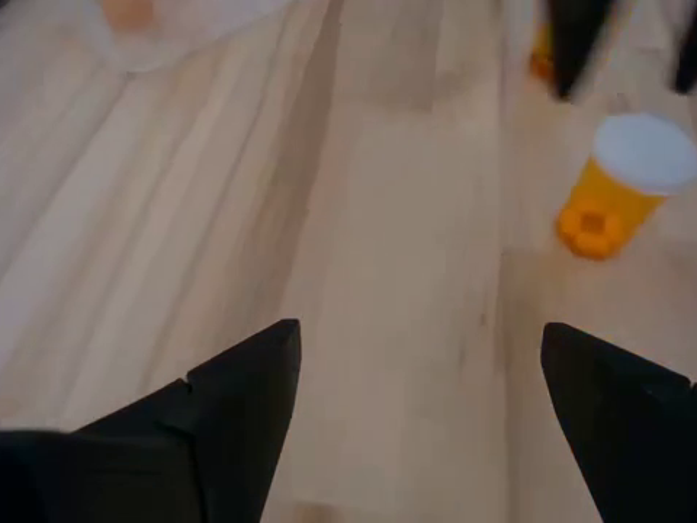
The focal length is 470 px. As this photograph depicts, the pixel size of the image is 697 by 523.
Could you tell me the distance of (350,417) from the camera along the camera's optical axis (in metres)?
0.211

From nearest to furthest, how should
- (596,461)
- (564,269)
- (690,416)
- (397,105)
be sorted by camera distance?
1. (690,416)
2. (596,461)
3. (564,269)
4. (397,105)

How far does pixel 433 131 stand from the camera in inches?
12.04

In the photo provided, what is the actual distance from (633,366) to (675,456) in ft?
0.058

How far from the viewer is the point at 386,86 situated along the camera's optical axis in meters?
0.331

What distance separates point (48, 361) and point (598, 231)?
0.279 m

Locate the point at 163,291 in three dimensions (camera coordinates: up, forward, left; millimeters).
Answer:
(-15, 247, 94)

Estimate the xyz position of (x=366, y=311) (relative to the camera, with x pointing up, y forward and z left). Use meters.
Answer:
(-0.025, 0.238, -0.010)

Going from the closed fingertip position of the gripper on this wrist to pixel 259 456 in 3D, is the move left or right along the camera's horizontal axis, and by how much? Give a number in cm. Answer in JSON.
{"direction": "left", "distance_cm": 3.5}

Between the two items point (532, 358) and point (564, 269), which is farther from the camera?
point (564, 269)

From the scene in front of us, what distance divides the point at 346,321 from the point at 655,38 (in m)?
0.347

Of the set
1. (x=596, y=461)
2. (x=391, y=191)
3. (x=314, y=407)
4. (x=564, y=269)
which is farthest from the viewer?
(x=391, y=191)

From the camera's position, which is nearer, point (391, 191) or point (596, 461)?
point (596, 461)

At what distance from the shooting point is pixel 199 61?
1.141ft

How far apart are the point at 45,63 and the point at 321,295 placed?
27.6cm

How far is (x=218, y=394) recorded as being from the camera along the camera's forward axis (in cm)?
7.1

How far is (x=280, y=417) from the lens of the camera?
94 millimetres

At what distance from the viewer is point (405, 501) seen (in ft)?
0.628

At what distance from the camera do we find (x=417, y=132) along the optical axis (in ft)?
1.002

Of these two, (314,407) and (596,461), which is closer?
(596,461)

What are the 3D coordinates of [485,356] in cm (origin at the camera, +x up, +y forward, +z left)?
(-4.6, 22.4, -6.7)

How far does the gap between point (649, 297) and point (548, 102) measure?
6.16 inches

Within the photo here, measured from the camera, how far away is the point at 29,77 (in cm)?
34.1

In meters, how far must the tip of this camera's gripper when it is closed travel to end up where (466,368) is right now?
0.123

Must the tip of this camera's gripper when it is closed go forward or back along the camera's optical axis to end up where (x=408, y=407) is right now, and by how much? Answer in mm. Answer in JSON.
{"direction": "forward", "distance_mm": 104}

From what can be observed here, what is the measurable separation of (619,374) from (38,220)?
298 millimetres

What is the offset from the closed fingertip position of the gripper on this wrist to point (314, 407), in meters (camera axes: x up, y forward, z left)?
(-0.046, 0.106, 0.034)
